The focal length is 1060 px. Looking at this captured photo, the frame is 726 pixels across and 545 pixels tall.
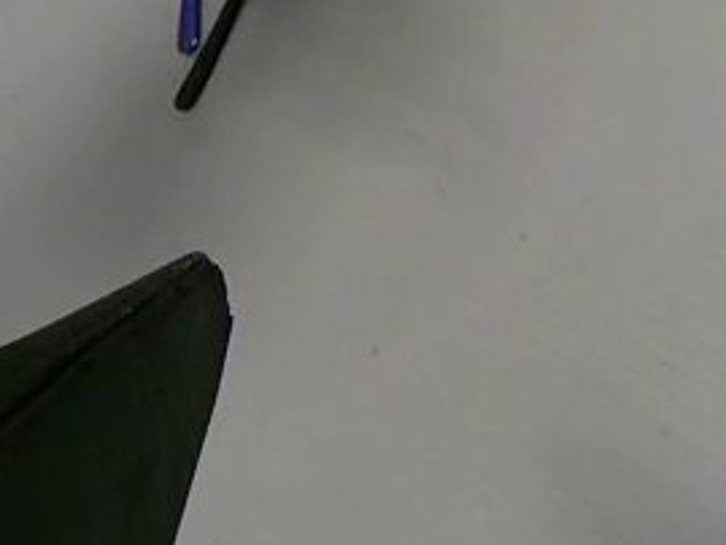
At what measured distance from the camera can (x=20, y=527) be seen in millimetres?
102

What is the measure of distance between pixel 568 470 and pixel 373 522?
0.079 metres

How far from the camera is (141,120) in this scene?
48.0 centimetres

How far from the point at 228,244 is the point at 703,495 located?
216mm

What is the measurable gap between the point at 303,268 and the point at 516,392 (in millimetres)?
105

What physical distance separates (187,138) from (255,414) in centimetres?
12.1

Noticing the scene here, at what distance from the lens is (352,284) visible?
1.305 feet

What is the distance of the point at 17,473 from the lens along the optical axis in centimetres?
10.0

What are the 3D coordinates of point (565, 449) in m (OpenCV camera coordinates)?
(0.065, 0.056, 0.338)

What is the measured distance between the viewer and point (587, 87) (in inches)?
13.46

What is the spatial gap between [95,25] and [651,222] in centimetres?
29.8

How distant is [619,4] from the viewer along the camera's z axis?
1.104ft

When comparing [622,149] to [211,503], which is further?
[211,503]

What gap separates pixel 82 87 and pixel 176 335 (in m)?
0.397

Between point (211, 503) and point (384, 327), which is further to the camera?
point (211, 503)

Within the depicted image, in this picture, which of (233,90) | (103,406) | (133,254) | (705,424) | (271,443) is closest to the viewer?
(103,406)

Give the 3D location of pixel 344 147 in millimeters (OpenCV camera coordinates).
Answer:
(-6, -48, 406)

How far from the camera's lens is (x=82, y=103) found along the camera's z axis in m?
0.507

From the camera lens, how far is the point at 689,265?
12.39 inches

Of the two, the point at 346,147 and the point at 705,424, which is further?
the point at 346,147

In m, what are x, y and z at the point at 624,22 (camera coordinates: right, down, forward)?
(0.086, -0.082, 0.335)

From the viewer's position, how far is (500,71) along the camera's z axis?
36.4 centimetres

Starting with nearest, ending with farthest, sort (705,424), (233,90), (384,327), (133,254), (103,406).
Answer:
(103,406) → (705,424) → (384,327) → (233,90) → (133,254)
